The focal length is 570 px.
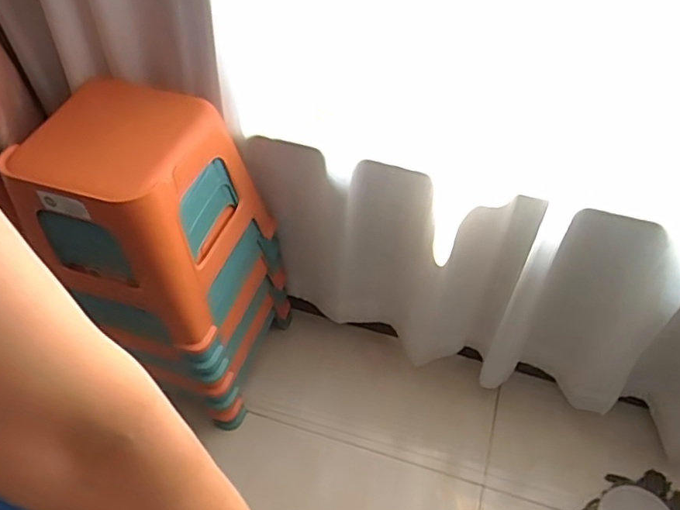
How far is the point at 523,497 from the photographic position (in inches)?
43.43

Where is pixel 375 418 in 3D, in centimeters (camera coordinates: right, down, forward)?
(7.7, 34.8, 122.0)

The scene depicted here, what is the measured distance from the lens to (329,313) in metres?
1.29

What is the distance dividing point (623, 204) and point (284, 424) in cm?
79.1

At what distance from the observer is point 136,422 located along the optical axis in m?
0.27

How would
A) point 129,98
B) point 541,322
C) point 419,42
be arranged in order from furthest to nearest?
point 541,322 → point 129,98 → point 419,42

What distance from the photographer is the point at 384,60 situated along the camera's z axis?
27.20 inches

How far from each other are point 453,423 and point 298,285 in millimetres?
441

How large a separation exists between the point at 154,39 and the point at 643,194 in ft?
2.44

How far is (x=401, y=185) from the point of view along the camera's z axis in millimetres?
936

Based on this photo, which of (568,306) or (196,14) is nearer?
(196,14)

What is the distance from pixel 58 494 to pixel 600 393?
3.446 ft

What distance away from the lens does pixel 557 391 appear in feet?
3.98

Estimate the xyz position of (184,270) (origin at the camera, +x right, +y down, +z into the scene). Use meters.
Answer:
(-0.230, 0.022, 0.846)

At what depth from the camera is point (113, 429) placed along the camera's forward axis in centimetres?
25.7

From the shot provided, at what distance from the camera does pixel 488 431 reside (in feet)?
3.88

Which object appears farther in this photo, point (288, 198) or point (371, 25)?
point (288, 198)

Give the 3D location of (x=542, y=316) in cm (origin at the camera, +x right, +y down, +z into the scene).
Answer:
(36.8, 11.2, 102.8)

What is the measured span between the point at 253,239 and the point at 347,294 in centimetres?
27.4

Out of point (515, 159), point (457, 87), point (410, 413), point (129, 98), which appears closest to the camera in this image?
point (457, 87)

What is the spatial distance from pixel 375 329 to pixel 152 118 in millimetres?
691

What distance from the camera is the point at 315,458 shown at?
118.4cm

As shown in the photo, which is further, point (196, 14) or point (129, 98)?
point (129, 98)
